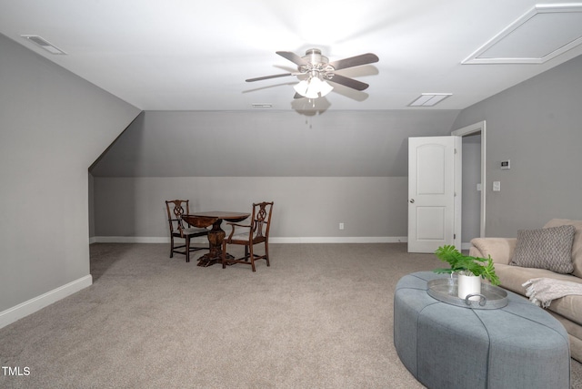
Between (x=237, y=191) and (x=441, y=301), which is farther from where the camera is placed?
(x=237, y=191)

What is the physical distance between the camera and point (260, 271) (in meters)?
4.05

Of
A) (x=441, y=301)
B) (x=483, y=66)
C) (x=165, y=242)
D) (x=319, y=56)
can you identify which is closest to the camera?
(x=441, y=301)

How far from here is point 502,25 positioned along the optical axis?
2223 mm

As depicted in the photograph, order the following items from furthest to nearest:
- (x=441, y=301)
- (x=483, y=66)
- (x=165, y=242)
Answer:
(x=165, y=242), (x=483, y=66), (x=441, y=301)

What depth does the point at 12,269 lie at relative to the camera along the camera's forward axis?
8.54ft

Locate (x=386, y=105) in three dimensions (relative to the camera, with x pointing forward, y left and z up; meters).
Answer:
(4.53, -1.42, 1.32)

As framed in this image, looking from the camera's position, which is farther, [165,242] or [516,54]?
[165,242]

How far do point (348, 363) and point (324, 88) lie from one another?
2009 mm

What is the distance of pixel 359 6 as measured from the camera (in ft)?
6.57

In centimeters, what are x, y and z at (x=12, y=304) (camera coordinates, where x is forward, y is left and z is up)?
(260, 238, -94)

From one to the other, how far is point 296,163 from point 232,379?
4.24m

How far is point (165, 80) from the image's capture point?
11.2 feet

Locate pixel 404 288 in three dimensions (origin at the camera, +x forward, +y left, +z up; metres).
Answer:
(2.10, -0.78, -0.64)

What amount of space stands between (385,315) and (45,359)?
2535mm

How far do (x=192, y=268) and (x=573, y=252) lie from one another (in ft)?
13.5

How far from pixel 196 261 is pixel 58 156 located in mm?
2245

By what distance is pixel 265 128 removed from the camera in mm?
5098

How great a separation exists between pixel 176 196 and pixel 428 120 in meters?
4.76

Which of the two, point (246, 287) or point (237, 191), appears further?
point (237, 191)

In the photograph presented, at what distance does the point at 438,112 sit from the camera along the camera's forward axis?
4.85 metres

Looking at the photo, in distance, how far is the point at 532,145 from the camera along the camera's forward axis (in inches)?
130

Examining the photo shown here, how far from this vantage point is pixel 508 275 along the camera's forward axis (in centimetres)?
251
